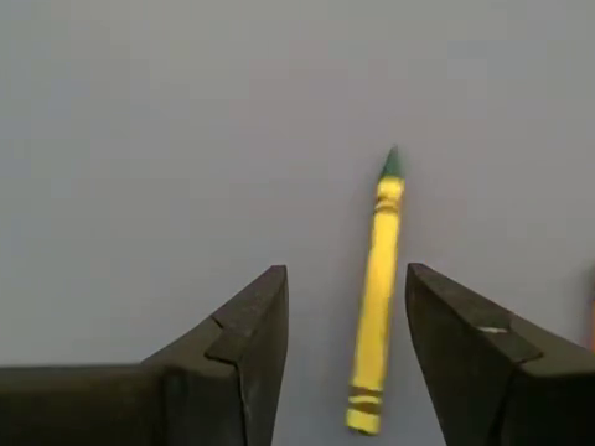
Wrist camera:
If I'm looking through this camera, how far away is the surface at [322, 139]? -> Roughly 0.150 meters from the viewpoint.
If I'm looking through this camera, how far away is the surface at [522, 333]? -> Roughly 0.067 meters from the viewpoint.
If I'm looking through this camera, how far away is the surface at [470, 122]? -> Roughly 0.152 meters from the viewpoint.
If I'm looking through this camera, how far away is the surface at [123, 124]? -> Roughly 0.152 meters from the viewpoint.
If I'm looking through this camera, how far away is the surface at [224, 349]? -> Roughly 0.064 meters from the viewpoint.
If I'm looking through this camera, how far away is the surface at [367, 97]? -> Roughly 0.155 meters from the viewpoint.
